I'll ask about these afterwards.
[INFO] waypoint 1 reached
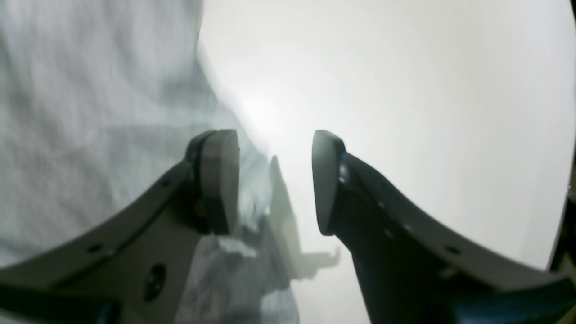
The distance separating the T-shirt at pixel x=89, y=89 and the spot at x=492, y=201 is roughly 13.2 in.
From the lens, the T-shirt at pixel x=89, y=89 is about 6.5 in away.
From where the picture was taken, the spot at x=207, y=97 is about 7.2 in away.
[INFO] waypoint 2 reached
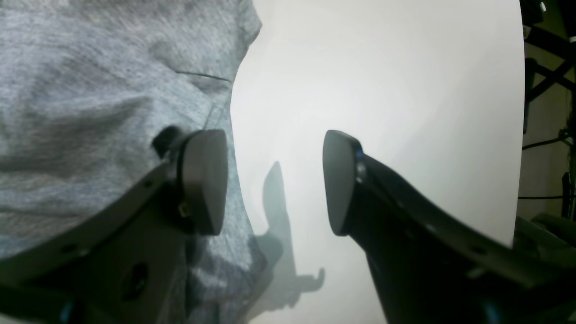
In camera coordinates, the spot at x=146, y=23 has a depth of 5.0 in.
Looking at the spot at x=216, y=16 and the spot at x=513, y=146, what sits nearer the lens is the spot at x=216, y=16.
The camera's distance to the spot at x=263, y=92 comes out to 6.3 in.
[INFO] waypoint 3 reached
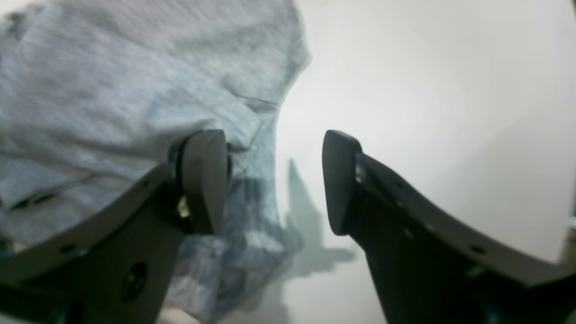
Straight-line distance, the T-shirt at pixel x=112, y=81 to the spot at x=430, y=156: 9.9 in.
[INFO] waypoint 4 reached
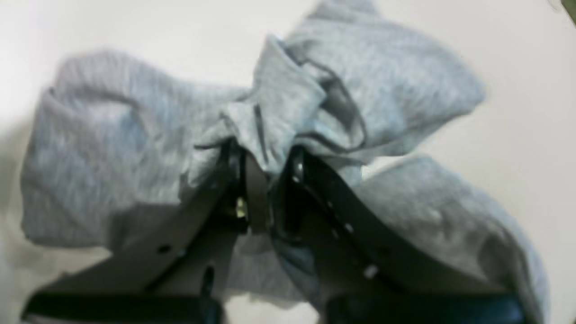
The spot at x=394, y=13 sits 11.0 in from the camera.
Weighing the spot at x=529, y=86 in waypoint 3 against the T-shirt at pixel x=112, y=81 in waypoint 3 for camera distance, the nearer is the T-shirt at pixel x=112, y=81 in waypoint 3.
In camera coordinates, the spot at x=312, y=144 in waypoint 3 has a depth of 7.9 in.
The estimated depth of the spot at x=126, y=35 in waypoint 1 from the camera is 6.6 in.
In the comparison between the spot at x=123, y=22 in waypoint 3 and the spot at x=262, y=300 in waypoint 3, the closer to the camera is the spot at x=123, y=22 in waypoint 3.
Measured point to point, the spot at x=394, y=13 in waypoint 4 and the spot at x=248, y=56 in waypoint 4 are 7.0 in apart.
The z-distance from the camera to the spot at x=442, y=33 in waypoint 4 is 11.2 in.
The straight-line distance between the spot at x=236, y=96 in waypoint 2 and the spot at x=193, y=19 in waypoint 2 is 1.8 in.
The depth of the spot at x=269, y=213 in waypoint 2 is 6.6 in.
